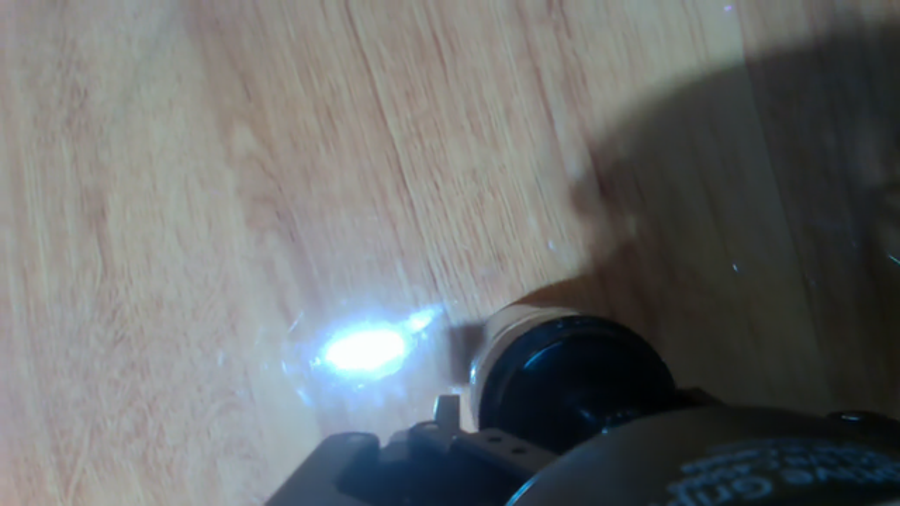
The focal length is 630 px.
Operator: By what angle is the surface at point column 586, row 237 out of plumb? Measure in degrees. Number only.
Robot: 90
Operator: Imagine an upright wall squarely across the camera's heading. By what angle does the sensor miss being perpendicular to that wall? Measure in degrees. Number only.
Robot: 3
